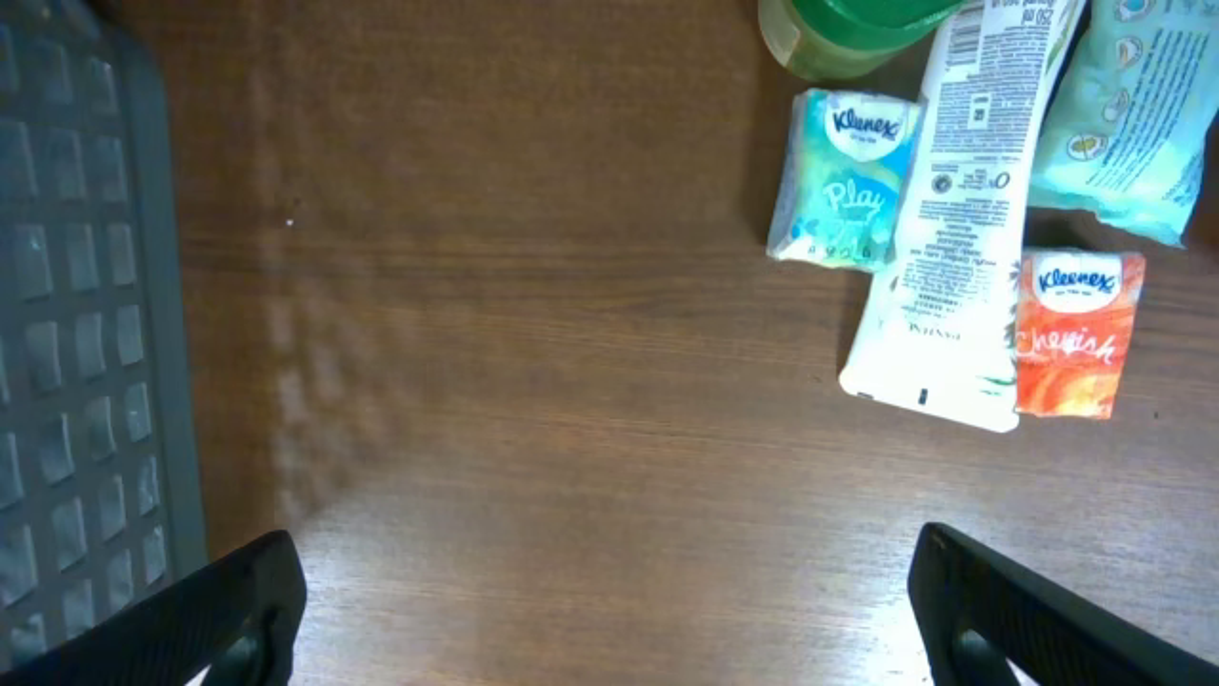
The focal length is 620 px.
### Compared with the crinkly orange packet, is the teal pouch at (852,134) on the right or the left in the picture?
left

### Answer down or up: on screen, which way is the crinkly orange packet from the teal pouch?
down

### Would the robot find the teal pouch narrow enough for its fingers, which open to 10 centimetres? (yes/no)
yes

